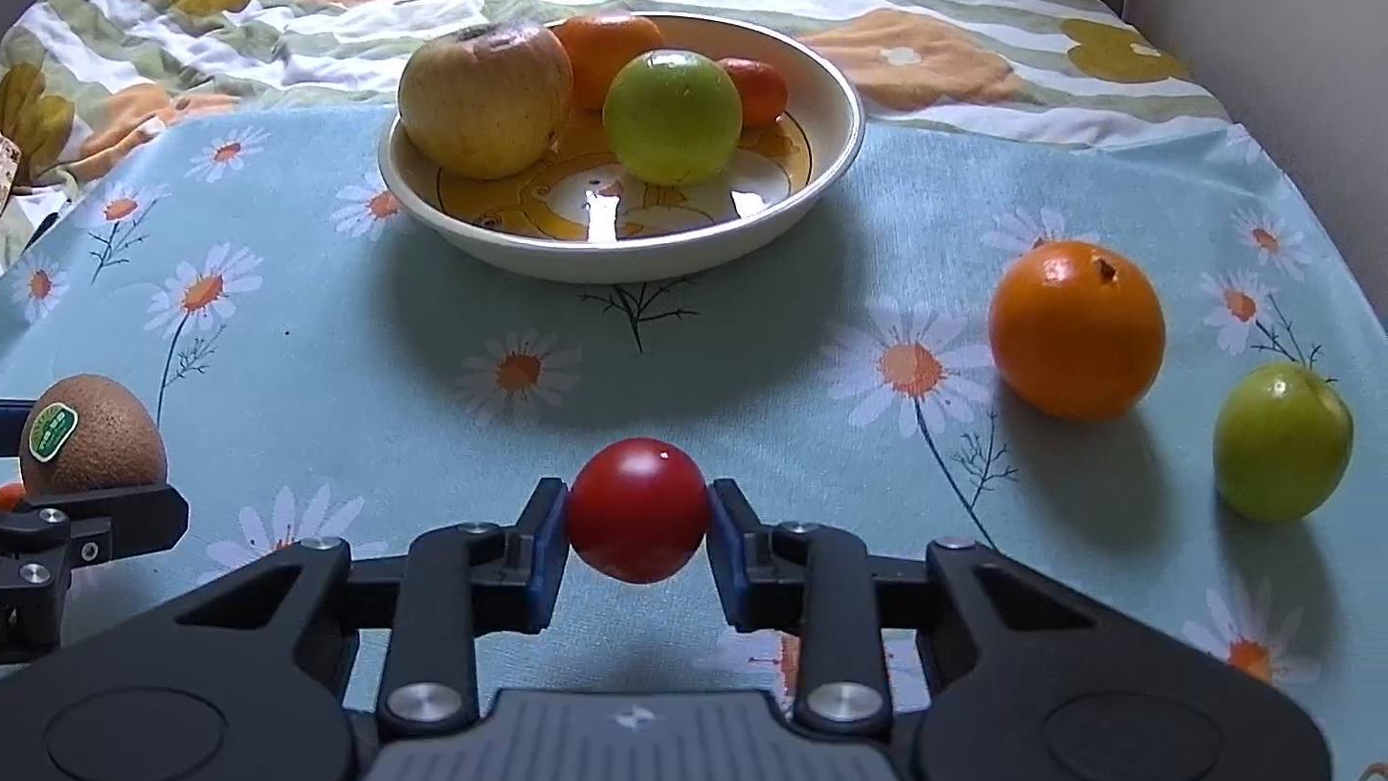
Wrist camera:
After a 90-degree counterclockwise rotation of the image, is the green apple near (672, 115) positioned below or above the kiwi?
above
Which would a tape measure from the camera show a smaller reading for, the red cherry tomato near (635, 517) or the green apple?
the red cherry tomato
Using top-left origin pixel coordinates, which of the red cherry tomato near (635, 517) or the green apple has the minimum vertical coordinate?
the green apple
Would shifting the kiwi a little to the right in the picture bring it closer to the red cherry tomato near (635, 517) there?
yes
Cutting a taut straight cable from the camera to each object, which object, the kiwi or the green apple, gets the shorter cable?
the kiwi
